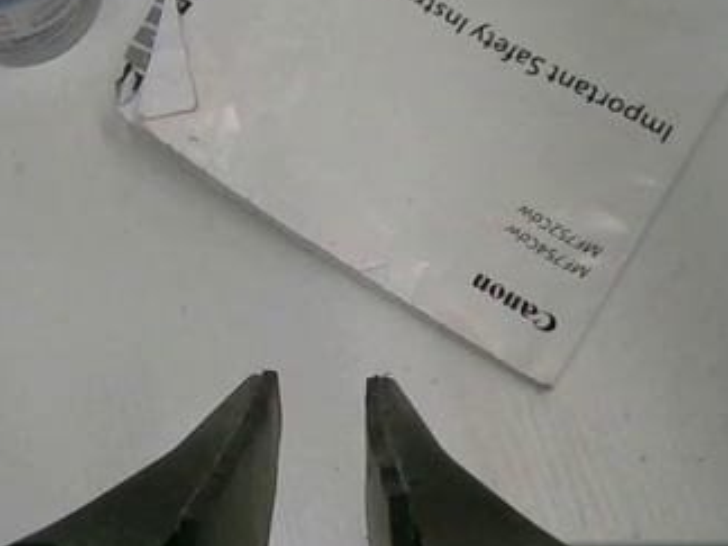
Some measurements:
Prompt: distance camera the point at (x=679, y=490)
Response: 270 mm

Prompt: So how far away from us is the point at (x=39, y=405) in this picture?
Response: 296 mm

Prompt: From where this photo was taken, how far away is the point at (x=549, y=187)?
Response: 295 mm

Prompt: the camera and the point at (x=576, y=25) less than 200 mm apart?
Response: nope

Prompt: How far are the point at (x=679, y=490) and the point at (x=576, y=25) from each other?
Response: 160 mm

